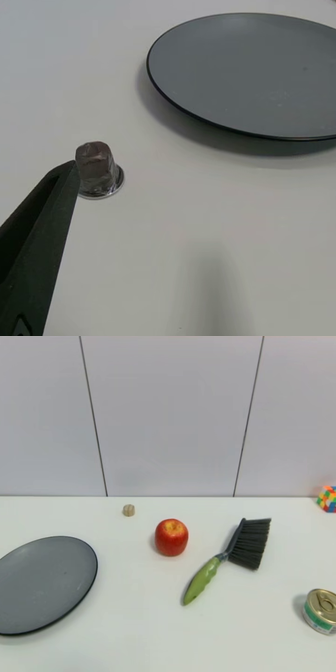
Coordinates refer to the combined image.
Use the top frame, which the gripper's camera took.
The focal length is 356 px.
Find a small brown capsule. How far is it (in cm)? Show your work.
Pixel: (97, 168)
Edge pixels: (96, 141), (103, 198)
Apparent size = sqrt((103 - 96)^2 + (198 - 141)^2) = 57 px
Physical size: about 3.8 cm
Depth = focal length * physical size / apparent size = 356 * 3.8 / 57 = 23.7 cm
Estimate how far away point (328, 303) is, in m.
0.188
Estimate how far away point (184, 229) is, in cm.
22.1
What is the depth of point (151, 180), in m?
0.249
